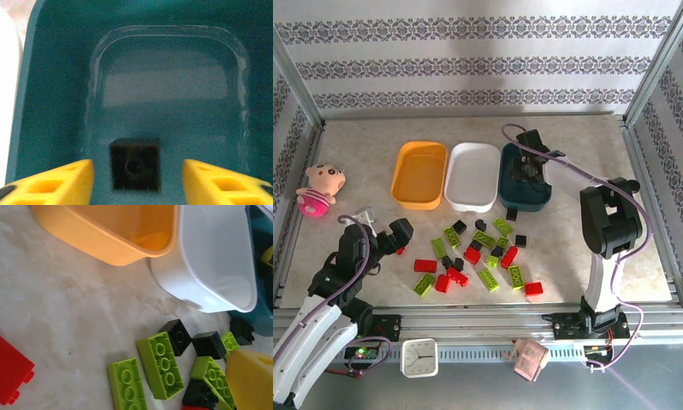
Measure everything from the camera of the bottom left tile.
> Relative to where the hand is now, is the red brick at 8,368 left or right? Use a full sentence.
Relative to my fingers, the red brick at 8,368 is on my left.
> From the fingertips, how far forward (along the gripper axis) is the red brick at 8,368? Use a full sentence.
In the pointing direction, the distance still to close between the jaws and the red brick at 8,368 is 5.3 cm.
